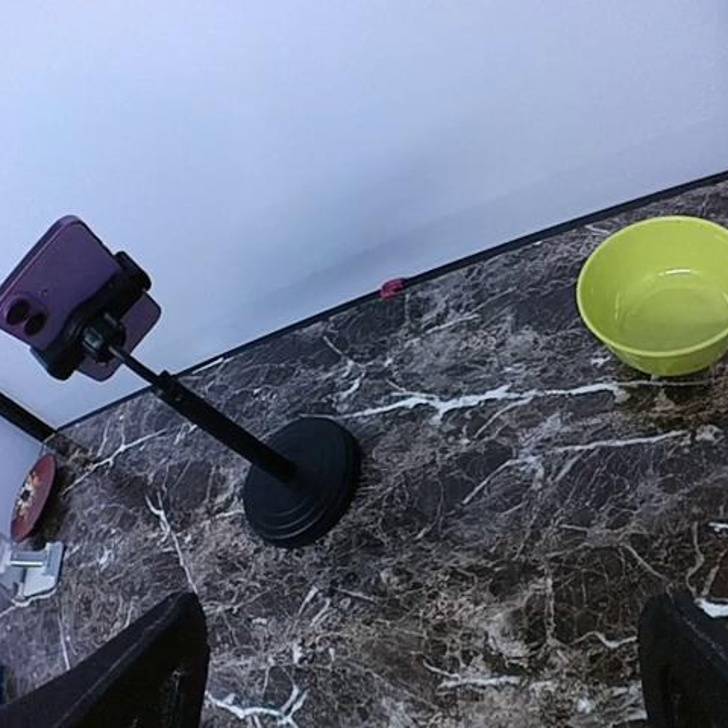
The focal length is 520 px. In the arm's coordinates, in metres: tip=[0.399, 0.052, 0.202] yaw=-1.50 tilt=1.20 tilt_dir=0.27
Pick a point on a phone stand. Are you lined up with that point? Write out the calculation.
Phone stand: at (305, 473)
Where the gripper would land if it went straight down: (595, 681)
Gap right in the picture ≈ -0.193 m
Gap up in the picture ≈ 0.166 m
Picture right, in the arm's axes = (cos(yaw), sin(yaw)) = (cos(-1.50), sin(-1.50)) = (0.071, -0.997)
Picture up, in the arm's axes = (-sin(yaw), cos(yaw)) = (0.997, 0.071)
Move = gap right × picture right + gap up × picture up = -0.193 × (0.071, -0.997) + 0.166 × (0.997, 0.071) = (0.152, 0.204) m
Goal = tip + move = (0.399, 0.052) + (0.152, 0.204) = (0.551, 0.256) m
Distance to move = √(0.152² + 0.204²) = 0.254 m
Lined up (within 0.02 m)? 0.254 ≥ 0.02, so no
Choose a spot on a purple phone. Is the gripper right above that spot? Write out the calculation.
Purple phone: at (69, 264)
Where the gripper would land if it went straight down: (595, 681)
Gap right in the picture ≈ -0.183 m
Gap up in the picture ≈ 0.167 m
Picture right, in the arm's axes = (cos(yaw), sin(yaw)) = (cos(-1.50), sin(-1.50)) = (0.071, -0.997)
Picture up, in the arm's axes = (-sin(yaw), cos(yaw)) = (0.997, 0.071)
Move = gap right × picture right + gap up × picture up = -0.183 × (0.071, -0.997) + 0.167 × (0.997, 0.071) = (0.154, 0.194) m
Goal = tip + move = (0.399, 0.052) + (0.154, 0.194) = (0.553, 0.246) m
Distance to move = √(0.154² + 0.194²) = 0.248 m
Lined up (within 0.02 m)? 0.248 ≥ 0.02, so no
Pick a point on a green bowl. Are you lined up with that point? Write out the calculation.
Green bowl: at (666, 288)
Where the gripper would land if it went straight down: (595, 681)
Gap right in the picture ≈ 0.096 m
Gap up in the picture ≈ 0.228 m
Picture right, in the arm's axes = (cos(yaw), sin(yaw)) = (cos(-1.50), sin(-1.50)) = (0.071, -0.997)
Picture up, in the arm's axes = (-sin(yaw), cos(yaw)) = (0.997, 0.071)
Move = gap right × picture right + gap up × picture up = 0.096 × (0.071, -0.997) + 0.228 × (0.997, 0.071) = (0.234, -0.080) m
Goal = tip + move = (0.399, 0.052) + (0.234, -0.080) = (0.633, -0.028) m
Distance to move = √(0.234² + (-0.080)²) = 0.247 m
Lined up (within 0.02 m)? 0.247 ≥ 0.02, so no
